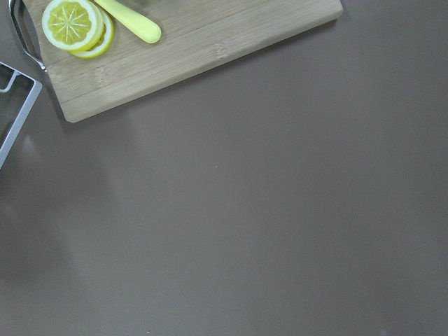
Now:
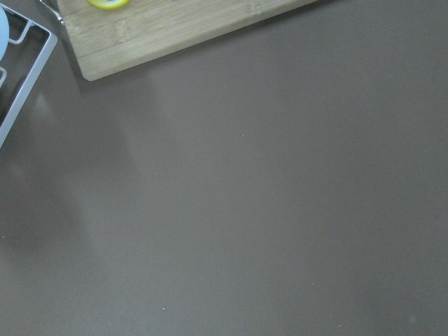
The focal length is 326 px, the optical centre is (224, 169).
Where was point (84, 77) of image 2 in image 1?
[67, 120]
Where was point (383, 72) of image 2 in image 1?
[342, 103]
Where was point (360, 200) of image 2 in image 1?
[328, 222]
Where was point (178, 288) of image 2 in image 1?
[161, 312]
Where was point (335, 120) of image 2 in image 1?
[300, 149]
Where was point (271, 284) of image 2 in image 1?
[249, 305]
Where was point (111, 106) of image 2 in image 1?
[93, 145]
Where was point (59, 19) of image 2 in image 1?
[43, 69]
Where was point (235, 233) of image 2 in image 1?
[213, 258]
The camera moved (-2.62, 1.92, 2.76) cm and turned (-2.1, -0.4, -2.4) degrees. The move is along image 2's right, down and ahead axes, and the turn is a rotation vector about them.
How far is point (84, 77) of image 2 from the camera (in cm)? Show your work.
In image 1: (67, 120)
Lens distortion: small
Corrected for the turn = (67, 120) rotated by (2.1, 0.4, 2.4) degrees = (71, 101)
Parallax in y = 101 − 77 = 24 px
Pixels from centre = 101 − 169 = -68 px
Depth = (focal length × move down − pixels from centre × move ahead) ÷ parallax = (326 × 1.92 − (-68) × 2.76) ÷ 24 = (625.92 − (-187.68)) ÷ 24 = 813.6 ÷ 24 = 33.9 cm
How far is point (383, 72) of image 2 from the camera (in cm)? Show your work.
In image 1: (342, 103)
Lens distortion: small
Corrected for the turn = (342, 103) rotated by (2.1, 0.4, 2.4) degrees = (348, 95)
Parallax in x = 348 − 383 = -35 px
Pixels from centre = 348 − 224 = 124 px
Depth = (focal length × move right − pixels from centre × move ahead) ÷ parallax = (326 × (-2.62) − 124 × 2.76) ÷ (-35) = (-854.12 − 342.24) ÷ (-35) = -1196.36 ÷ (-35) = 34.2 cm
